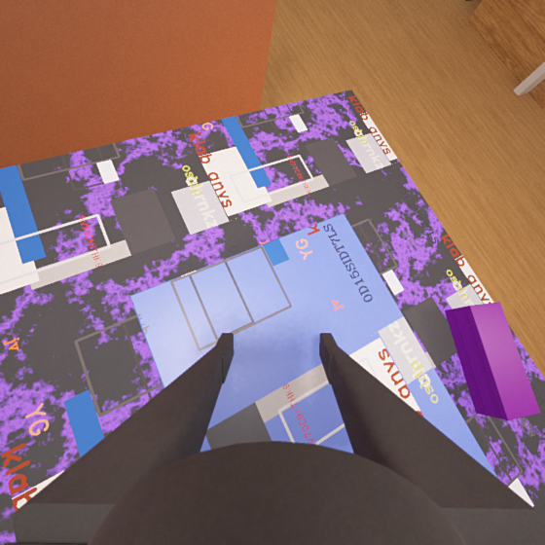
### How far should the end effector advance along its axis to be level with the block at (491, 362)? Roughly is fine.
6 centimetres

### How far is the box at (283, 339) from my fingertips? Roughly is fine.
2 centimetres

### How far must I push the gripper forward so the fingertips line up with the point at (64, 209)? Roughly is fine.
8 centimetres

